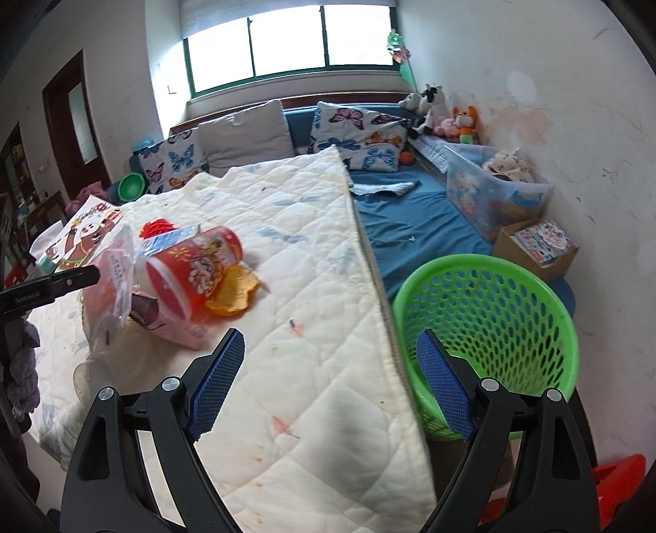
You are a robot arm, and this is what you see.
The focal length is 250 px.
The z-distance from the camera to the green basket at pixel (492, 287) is 34cm.
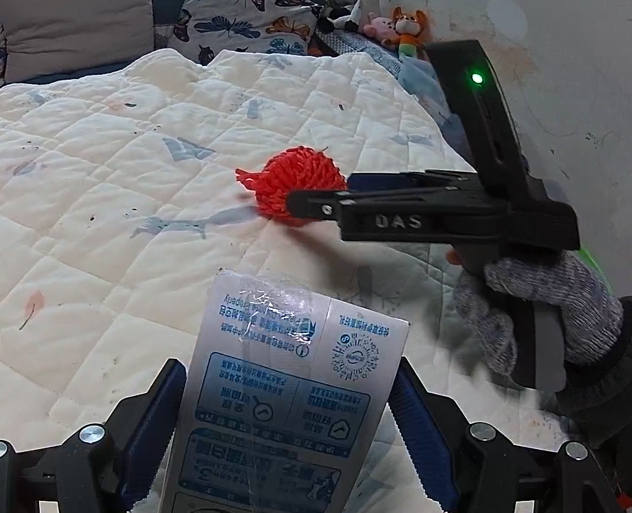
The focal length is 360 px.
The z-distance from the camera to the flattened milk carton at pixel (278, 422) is 10cm.
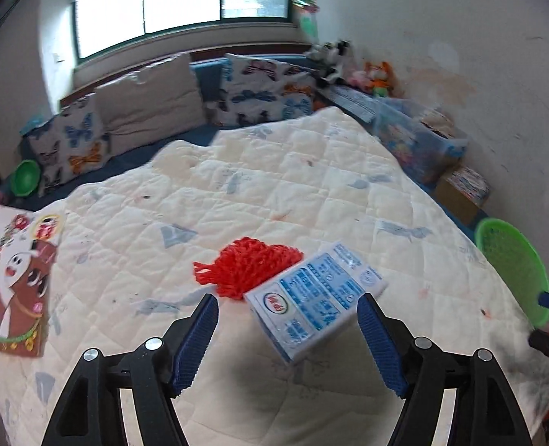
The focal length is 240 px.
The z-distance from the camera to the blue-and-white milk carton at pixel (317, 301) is 17cm.
